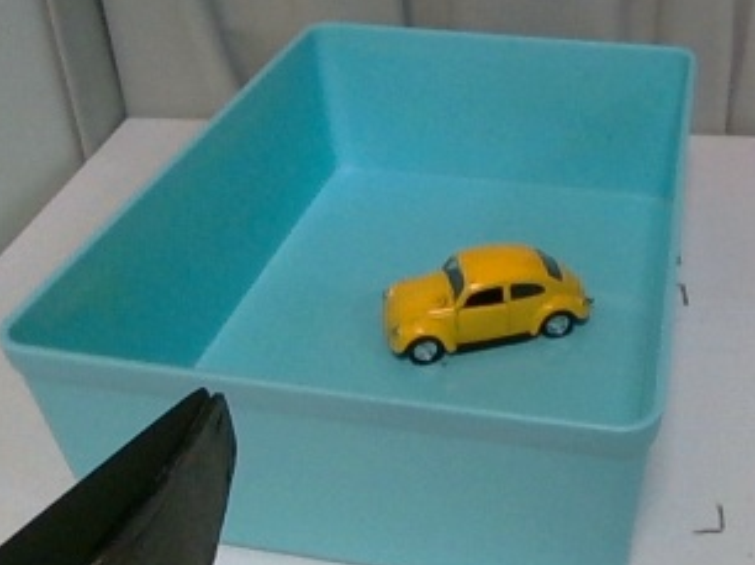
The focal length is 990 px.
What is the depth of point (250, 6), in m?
0.65
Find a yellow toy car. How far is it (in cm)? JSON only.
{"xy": [502, 289], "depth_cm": 47.2}
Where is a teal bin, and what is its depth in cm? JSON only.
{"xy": [386, 151], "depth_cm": 63.0}
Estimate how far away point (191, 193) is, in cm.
45.6
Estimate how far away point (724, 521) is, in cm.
40.4
